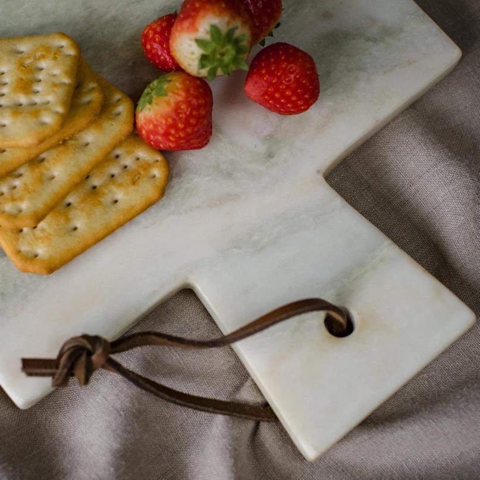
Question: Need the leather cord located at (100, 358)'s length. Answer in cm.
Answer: Approximately 11.8 centimeters.

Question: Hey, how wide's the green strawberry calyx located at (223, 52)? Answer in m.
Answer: Close to 0.022 meters.

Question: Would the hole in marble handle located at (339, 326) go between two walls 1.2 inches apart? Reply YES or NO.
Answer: YES

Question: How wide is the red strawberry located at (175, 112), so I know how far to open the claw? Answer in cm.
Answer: 3.1 centimeters, roughly.

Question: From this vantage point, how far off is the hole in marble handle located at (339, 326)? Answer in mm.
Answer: It's about 352 millimeters away.

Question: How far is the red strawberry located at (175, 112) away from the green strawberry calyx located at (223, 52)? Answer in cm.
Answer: Approximately 2.9 centimeters.

